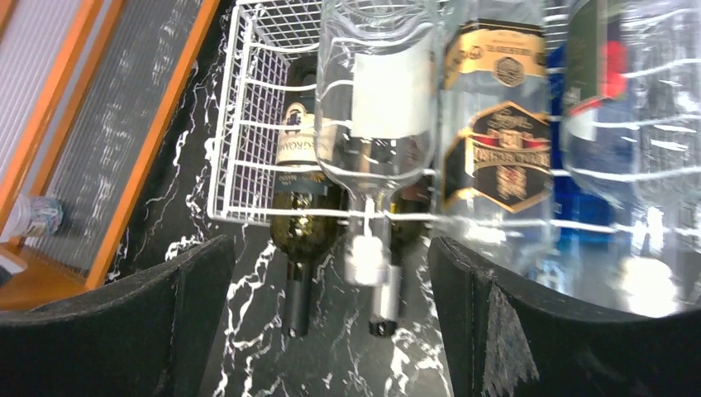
### When the wine bottle @ column 302, row 233 is pulled away from the black-and-gold label @ column 498, row 155, which side of the wine bottle @ column 302, row 233 goes last, right or left?
right

### Would light from a torch held at the labelled bottle @ column 495, row 186 have to travel left or right across the picture to reach the wine bottle @ column 302, row 233?
left

### In a Cartesian frame with y pointing up over the image, would subtracting the y of the black-and-gold label @ column 498, row 155 from the y of the wine bottle @ column 302, row 233 give a positive or negative number?
negative

### The labelled bottle @ column 495, row 186 never gets reached by a sideways scan starting at the image centre if the scan goes which way, right or left?
left

### If a function returns true when its first argument is nearer the camera, does `check(the black-and-gold label @ column 498, row 155, the wine bottle @ column 302, row 233)` return true?
yes

